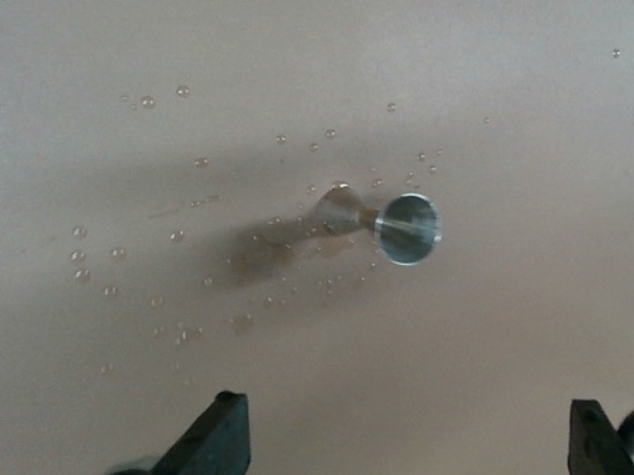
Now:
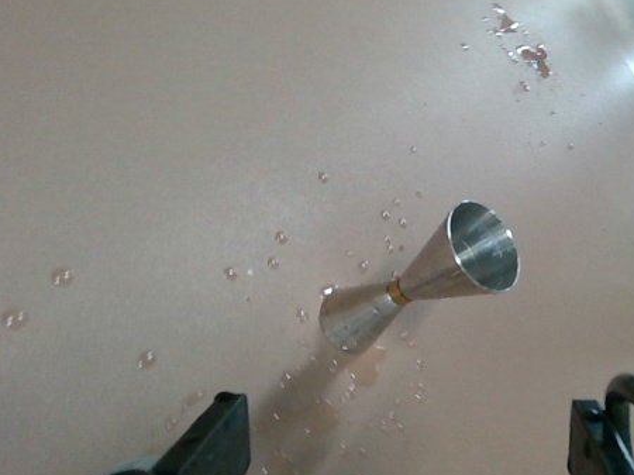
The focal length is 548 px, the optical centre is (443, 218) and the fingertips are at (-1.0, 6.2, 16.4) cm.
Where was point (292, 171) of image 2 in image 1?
[370, 92]
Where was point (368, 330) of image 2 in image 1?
[340, 226]
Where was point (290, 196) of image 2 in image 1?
[356, 109]
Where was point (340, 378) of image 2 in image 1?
[309, 241]
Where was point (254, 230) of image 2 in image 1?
[315, 119]
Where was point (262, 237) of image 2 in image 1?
[318, 127]
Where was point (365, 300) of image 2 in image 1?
[346, 208]
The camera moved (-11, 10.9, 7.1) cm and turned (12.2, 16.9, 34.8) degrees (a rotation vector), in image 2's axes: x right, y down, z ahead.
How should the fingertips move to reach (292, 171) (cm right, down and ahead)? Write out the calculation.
Same point in image 1: (370, 92)
Lens distortion: small
Corrected for the turn = (370, 92) rotated by (-12.2, -16.9, -34.8) degrees = (175, 318)
Parallax in y = 318 − 171 = 147 px
Pixels from centre = 318 − 218 = 100 px
Depth = (focal length × move down − pixels from centre × move ahead) ÷ parallax = (548 × 10.9 − 100 × 7.1) ÷ 147 = (5973.2 − 710) ÷ 147 = 5263.2 ÷ 147 = 35.8 cm
Right of the camera = (x − centre x) × depth ÷ focal length = (292 − 443) × 35.8 ÷ 548 = -9.9 cm
Down from the camera = (y − centre y) × depth ÷ focal length = (171 − 218) × 35.8 ÷ 548 = -3.1 cm
From the fingertips = (right, down, depth) − fingertips = (-9.9, -3.1, 35.8) − (-1.0, 6.2, 16.4) = (-8.9, -9.3, 19.4) cm
Between the fingers? no
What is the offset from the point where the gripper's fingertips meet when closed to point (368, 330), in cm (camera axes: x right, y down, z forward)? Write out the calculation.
Same point in image 1: (340, 226)
Lens distortion: small
Corrected for the turn = (340, 226) rotated by (-12.2, -16.9, -34.8) degrees = (225, 464)
Parallax in x = 225 − 368 = -143 px
Pixels from centre = 225 − 443 = -218 px
Depth = (focal length × move right − pixels from centre × move ahead) ÷ parallax = (548 × (-11) − (-218) × 7.1) ÷ (-143) = (-6028 − (-1547.8)) ÷ (-143) = -4480.2 ÷ (-143) = 31.3 cm
Right of the camera = (x − centre x) × depth ÷ focal length = (368 − 443) × 31.3 ÷ 548 = -4.3 cm
Down from the camera = (y − centre y) × depth ÷ focal length = (330 − 218) × 31.3 ÷ 548 = 6.4 cm
From the fingertips = (right, down, depth) − fingertips = (-4.3, 6.4, 31.3) − (-1.0, 6.2, 16.4) = (-3.3, 0.2, 14.9) cm
Between the fingers? no
